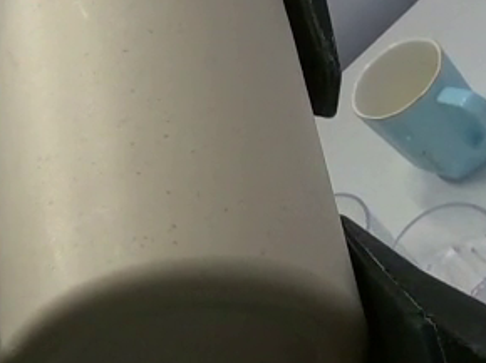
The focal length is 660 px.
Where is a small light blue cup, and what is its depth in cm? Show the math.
Location: (394, 84)
Edge pixels: (377, 58), (484, 165)
Apparent size = √((484 − 377)² + (165 − 58)²) = 151 px
Real size ≈ 12.6 cm
Distance from the camera = focal length × real size ÷ apparent size = 660 × 12.6 ÷ 151 = 55.1 cm
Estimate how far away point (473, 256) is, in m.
0.516
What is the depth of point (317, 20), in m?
0.182
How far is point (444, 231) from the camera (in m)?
0.549
